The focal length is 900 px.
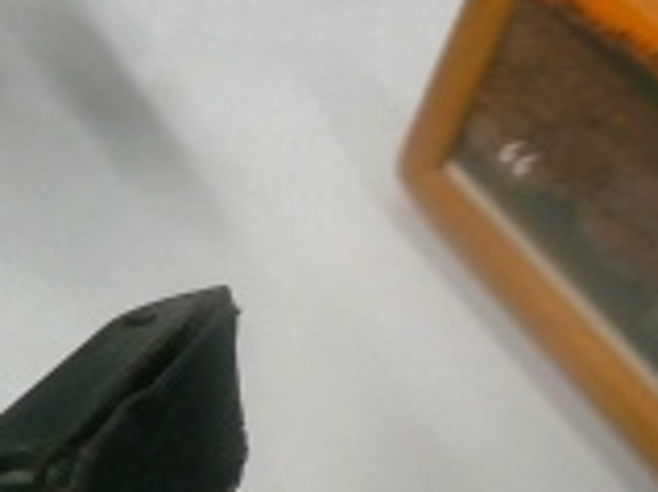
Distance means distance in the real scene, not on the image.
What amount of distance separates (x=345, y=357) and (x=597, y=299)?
0.067 metres

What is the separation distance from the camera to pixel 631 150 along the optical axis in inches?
7.83

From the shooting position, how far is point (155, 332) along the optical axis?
8.5 centimetres

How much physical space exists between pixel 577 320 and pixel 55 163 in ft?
0.529

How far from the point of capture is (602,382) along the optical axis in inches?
8.28

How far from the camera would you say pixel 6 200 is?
0.278 m

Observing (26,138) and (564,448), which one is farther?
(26,138)

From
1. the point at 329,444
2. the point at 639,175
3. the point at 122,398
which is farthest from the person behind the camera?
the point at 329,444

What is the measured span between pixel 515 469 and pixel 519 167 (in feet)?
0.249

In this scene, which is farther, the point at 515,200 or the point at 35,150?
the point at 35,150

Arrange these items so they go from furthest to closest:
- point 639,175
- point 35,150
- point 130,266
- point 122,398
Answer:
point 35,150, point 130,266, point 639,175, point 122,398

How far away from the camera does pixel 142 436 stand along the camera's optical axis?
0.076 m

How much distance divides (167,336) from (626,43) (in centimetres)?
14.8

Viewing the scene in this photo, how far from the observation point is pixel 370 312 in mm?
246

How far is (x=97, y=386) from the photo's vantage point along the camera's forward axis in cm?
7.6

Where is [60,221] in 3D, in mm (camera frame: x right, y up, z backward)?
(-73, 6, -272)

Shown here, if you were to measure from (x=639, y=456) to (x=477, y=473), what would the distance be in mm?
41

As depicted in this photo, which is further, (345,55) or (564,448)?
(345,55)

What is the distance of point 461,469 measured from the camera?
0.215 m

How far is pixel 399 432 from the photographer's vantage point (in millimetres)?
223

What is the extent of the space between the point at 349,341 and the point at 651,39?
0.108 m

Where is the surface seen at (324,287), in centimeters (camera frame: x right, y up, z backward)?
(0.0, -1.2, -25.2)

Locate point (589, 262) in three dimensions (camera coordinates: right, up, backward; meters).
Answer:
(0.064, -0.004, -0.213)
